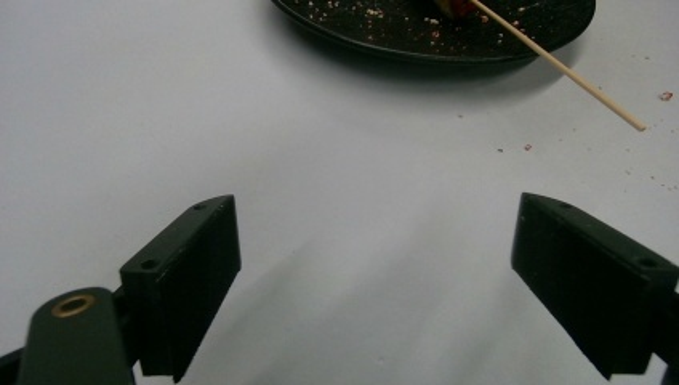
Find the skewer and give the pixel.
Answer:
[577,77]

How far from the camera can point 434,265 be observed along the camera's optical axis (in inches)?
5.08

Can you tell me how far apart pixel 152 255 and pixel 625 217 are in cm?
17.3

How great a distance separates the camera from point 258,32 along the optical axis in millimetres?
211

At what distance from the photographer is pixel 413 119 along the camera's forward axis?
17.3 cm

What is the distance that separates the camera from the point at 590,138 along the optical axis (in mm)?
169

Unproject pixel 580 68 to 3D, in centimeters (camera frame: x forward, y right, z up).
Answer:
(20.3, 14.2, 7.3)

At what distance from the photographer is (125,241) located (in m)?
0.130

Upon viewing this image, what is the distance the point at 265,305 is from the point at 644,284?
10.0 cm

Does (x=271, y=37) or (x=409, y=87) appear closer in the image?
(x=409, y=87)

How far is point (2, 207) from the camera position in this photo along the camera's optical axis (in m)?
0.136

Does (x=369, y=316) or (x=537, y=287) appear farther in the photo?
(x=369, y=316)

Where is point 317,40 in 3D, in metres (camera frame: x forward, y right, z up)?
(0.208, -0.013, 0.091)

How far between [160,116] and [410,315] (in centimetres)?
14.5

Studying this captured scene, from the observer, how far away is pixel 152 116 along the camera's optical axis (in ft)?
0.550

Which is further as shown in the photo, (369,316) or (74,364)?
(369,316)

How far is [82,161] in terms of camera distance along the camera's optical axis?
15.0 centimetres

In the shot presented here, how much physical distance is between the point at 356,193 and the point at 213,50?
12.6 centimetres
